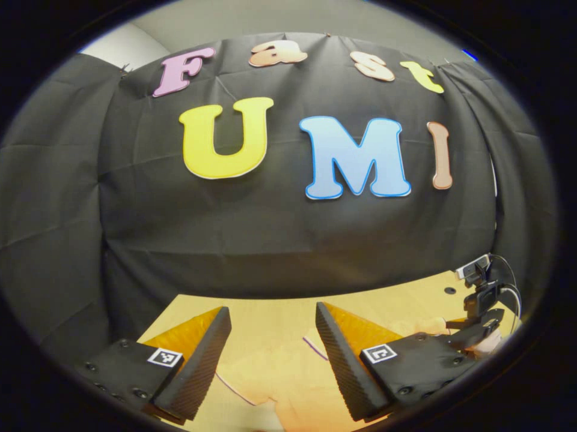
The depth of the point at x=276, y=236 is 61.0 centimetres.
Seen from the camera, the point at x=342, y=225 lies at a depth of 60.9 centimetres.
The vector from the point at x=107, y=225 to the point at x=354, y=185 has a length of 101.0 centimetres.
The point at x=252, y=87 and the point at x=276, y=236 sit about 64.3 centimetres from each other.
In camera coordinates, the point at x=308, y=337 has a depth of 41.8 centimetres.
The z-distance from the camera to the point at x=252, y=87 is 57.4 centimetres.
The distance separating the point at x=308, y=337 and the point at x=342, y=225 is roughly 40.1 centimetres.
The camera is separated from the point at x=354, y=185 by 59.0 centimetres.
